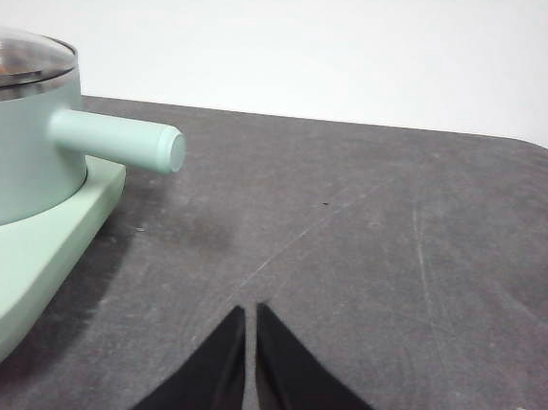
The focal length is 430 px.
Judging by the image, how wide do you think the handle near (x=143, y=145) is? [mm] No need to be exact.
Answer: 28 millimetres
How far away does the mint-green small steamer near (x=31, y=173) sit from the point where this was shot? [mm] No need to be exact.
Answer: 278 millimetres
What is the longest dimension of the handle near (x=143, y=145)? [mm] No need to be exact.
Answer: 86 millimetres
